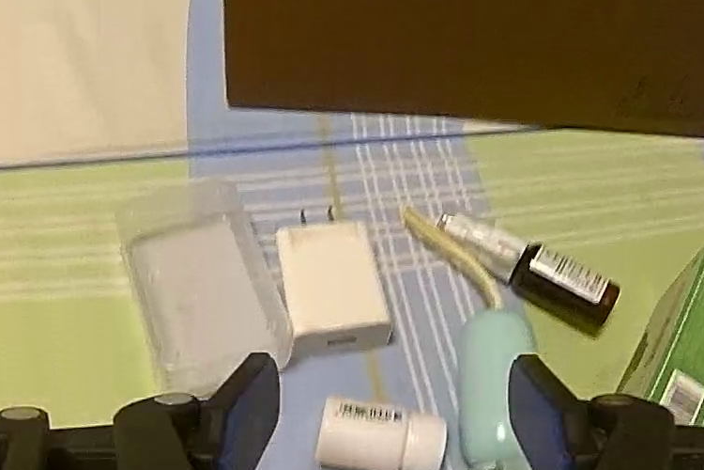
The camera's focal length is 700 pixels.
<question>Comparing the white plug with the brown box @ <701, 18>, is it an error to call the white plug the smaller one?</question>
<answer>no</answer>
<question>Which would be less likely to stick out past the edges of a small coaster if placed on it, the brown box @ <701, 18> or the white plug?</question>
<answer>the white plug</answer>
